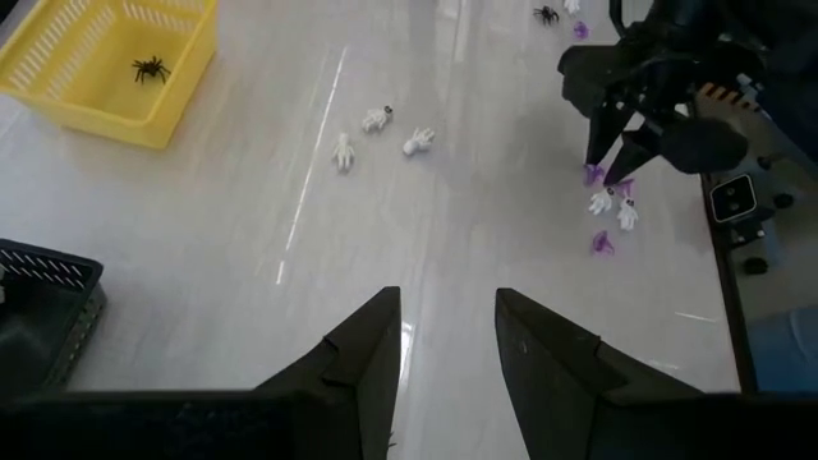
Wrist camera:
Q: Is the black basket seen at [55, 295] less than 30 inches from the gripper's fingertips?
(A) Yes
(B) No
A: (A)
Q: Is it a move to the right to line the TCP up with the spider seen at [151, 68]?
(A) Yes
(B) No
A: (B)
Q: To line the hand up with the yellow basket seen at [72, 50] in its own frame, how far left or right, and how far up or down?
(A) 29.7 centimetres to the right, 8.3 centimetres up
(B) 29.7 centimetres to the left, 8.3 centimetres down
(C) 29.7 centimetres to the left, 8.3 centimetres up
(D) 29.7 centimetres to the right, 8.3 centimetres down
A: (C)
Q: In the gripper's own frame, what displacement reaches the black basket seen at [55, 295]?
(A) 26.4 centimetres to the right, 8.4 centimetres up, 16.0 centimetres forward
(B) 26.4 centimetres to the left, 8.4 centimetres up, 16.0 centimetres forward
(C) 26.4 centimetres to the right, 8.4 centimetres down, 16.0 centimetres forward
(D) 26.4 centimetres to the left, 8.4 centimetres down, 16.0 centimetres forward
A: (D)
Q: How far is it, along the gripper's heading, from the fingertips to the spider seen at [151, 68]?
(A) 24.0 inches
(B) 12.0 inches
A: (B)
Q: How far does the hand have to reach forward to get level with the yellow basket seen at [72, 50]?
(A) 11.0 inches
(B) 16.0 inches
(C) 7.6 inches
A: (A)
